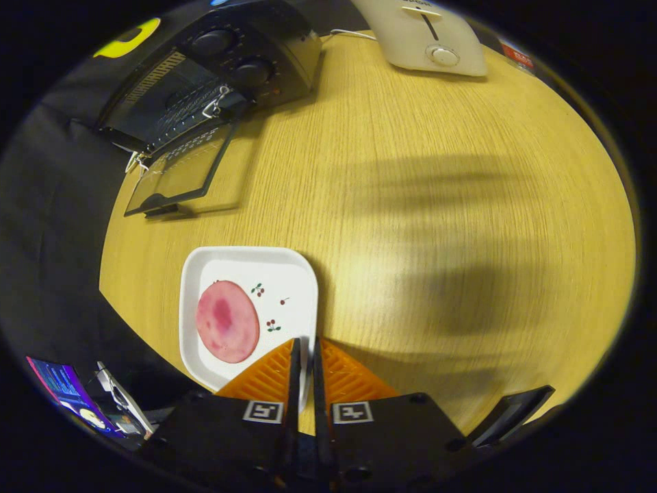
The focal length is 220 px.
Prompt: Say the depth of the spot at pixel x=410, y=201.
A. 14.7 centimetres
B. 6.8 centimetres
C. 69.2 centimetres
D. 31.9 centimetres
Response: A

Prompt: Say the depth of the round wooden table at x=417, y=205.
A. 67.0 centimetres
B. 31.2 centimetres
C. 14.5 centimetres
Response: C

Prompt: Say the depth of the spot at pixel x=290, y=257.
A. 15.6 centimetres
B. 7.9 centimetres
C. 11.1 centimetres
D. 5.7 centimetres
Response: A

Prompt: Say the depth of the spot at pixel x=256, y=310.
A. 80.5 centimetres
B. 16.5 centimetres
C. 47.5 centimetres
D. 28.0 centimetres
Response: B

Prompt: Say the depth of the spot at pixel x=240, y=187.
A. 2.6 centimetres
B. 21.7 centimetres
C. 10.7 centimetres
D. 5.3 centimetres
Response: B

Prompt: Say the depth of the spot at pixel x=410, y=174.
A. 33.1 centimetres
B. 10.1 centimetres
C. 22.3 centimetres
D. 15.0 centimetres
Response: D

